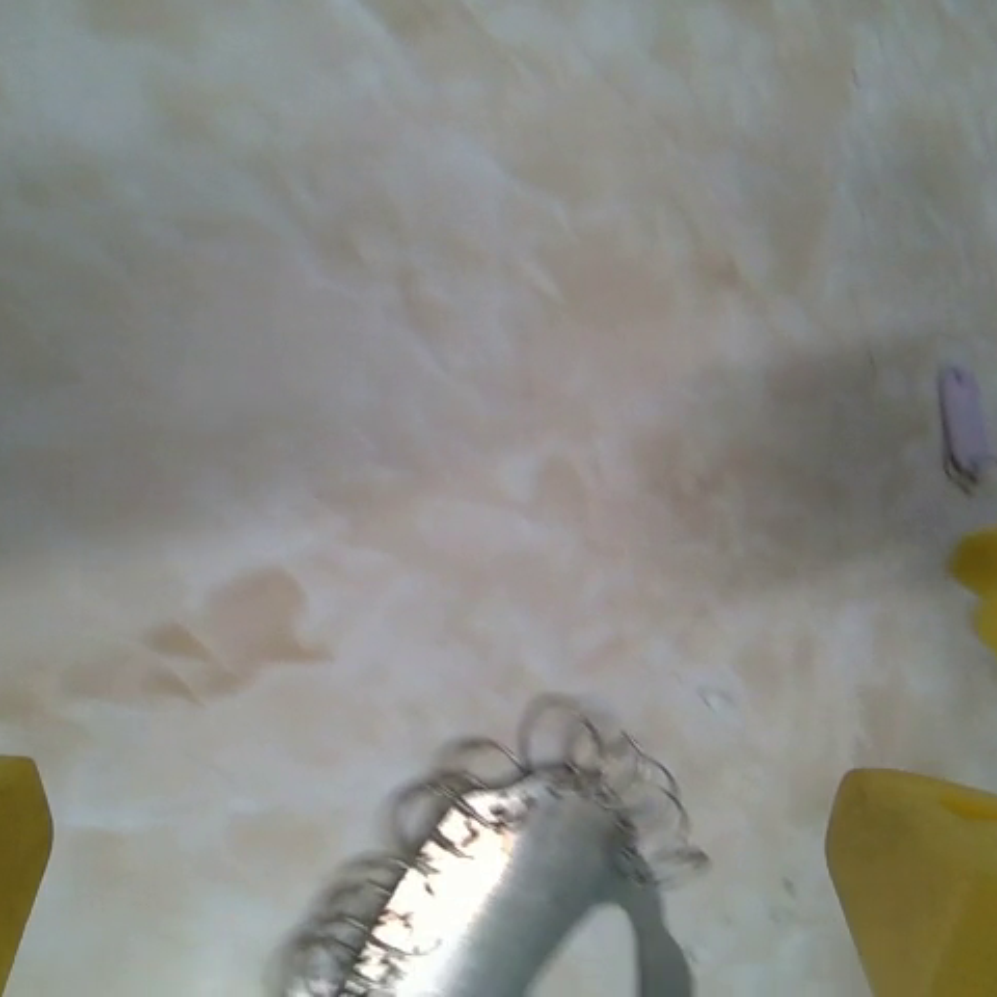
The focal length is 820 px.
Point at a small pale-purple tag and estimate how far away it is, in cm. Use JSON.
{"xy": [964, 422], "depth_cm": 35.7}
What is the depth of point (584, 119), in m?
0.279
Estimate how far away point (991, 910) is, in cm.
6.9
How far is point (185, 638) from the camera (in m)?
0.197
